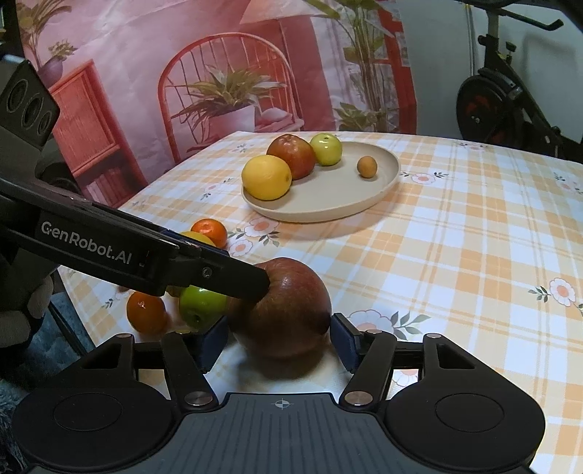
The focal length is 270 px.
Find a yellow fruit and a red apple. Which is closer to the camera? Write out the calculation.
Yellow fruit: at (266, 177), depth ≈ 30.1 cm
Red apple: at (288, 323), depth ≈ 12.8 cm
Comparison: 12.8 < 30.1
Closer: red apple
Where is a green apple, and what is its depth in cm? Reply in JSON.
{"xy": [327, 147], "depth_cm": 34.6}
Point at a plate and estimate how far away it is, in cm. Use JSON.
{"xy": [335, 191], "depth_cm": 31.1}
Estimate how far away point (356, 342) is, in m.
0.099
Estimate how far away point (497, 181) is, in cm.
25.4
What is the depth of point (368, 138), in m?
0.447
